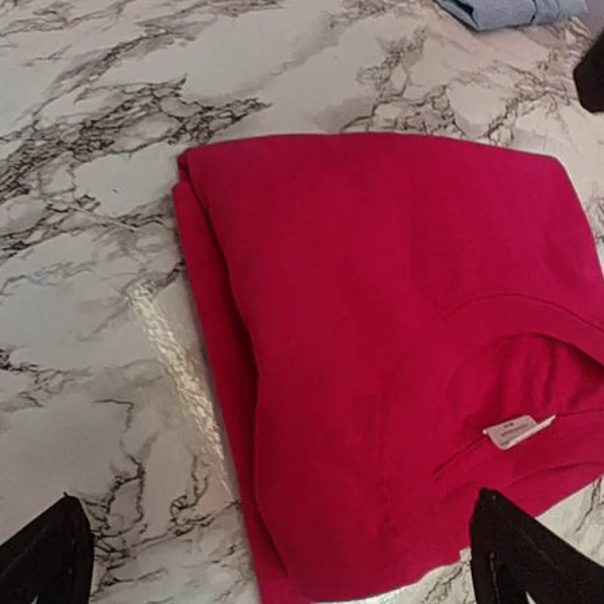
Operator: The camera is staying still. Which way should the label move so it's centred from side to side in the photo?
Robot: left
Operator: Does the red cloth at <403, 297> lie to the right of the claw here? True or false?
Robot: true
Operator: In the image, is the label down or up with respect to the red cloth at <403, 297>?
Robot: down
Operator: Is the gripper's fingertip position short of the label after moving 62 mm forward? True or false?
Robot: true
